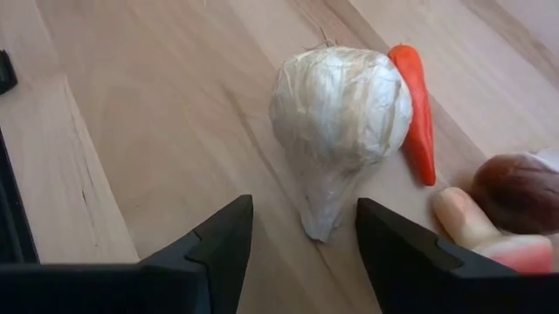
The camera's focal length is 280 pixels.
<question>How much do I need to move up or down, in my own frame, to center the gripper on the white garlic-like bulb at (341,114)?
A: up 0.04m
B: down 0.04m</question>
<answer>A: up 0.04m</answer>
<question>How far does the white garlic-like bulb at (341,114) lie from the point of view of this shot?
A: 0.21m
B: 0.04m
C: 0.07m
D: 0.12m</question>
<answer>C: 0.07m</answer>
